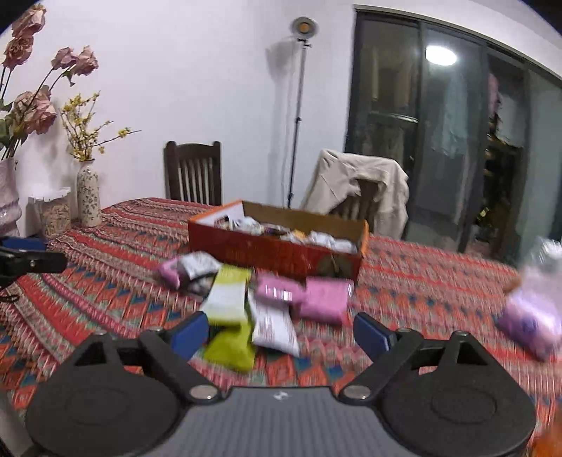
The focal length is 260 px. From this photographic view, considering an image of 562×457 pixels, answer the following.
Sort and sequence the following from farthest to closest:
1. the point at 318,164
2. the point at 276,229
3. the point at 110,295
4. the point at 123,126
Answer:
1. the point at 318,164
2. the point at 123,126
3. the point at 276,229
4. the point at 110,295

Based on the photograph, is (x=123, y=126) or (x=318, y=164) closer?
(x=123, y=126)

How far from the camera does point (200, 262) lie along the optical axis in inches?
14.94

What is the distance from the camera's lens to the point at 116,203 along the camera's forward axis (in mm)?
782

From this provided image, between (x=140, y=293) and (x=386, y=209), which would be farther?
(x=386, y=209)

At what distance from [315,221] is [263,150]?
1.464 metres

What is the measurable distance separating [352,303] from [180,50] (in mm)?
1176

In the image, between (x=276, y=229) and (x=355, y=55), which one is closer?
(x=276, y=229)

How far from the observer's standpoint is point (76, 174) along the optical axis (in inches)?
23.22

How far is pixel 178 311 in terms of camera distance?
0.324 meters

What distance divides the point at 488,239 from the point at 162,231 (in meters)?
3.807

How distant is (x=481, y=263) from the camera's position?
0.588m

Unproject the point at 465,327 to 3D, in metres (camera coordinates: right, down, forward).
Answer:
(0.289, 0.115, 0.325)

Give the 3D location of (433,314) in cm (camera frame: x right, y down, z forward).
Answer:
(24.5, 9.6, 36.1)

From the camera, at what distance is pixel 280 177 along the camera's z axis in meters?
2.032

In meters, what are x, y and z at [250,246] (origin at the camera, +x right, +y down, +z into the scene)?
(-0.051, -0.012, 0.435)

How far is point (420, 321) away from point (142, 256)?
1.648 ft

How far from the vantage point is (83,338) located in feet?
0.783

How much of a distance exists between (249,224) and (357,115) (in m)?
1.677

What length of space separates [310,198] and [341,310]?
3.534ft

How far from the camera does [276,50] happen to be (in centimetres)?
159.0

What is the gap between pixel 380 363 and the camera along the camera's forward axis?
2.75 inches

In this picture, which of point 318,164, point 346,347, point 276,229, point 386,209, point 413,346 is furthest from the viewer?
point 318,164
